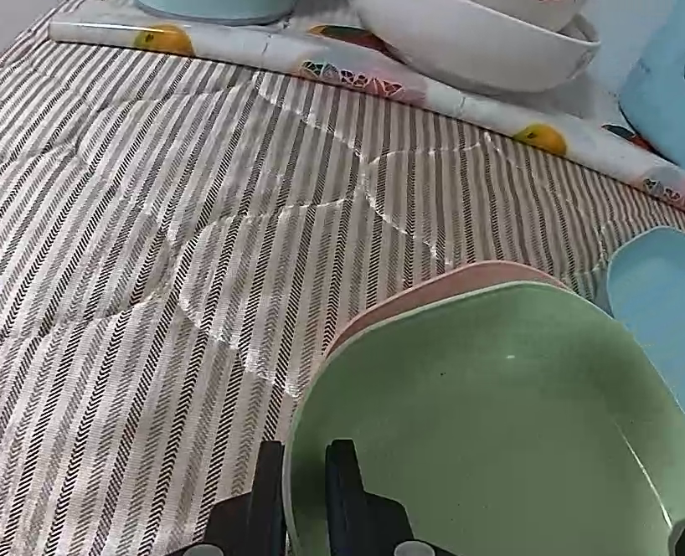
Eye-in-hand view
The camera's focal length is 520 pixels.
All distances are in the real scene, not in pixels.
### Quick check: how far is the spot at pixel (7, 415) from the spot at pixel (204, 62)?
Approx. 23.9 centimeters.

### Between the spot at pixel (7, 415) and the spot at pixel (204, 62), which is nearer the lens?
The spot at pixel (7, 415).

### How far is the spot at pixel (541, 478) from me, looking through this camera?
Approx. 14.7 centimeters.

### What distance separates the spot at pixel (188, 517) from the spot at pixel (541, 478)?
Approx. 11.6 centimeters.

### What is the distance between the camera and the spot at pixel (331, 226)?
Approx. 23.9 centimeters.

### depth from camera for the spot at pixel (15, 157)
Approx. 22.3 centimeters.

### Find the depth of the spot at pixel (497, 515).
Approx. 13.7 centimeters.

